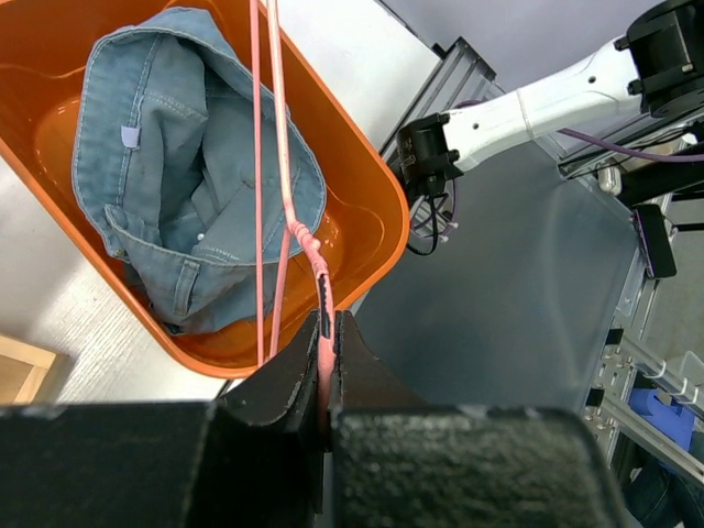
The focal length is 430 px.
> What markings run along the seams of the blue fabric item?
Lines of stitching
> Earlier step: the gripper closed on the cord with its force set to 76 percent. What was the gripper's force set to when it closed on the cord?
76 percent
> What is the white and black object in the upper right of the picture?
It is a robot arm.
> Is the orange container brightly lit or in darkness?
Brightly lit
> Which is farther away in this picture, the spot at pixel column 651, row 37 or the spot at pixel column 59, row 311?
The spot at pixel column 59, row 311
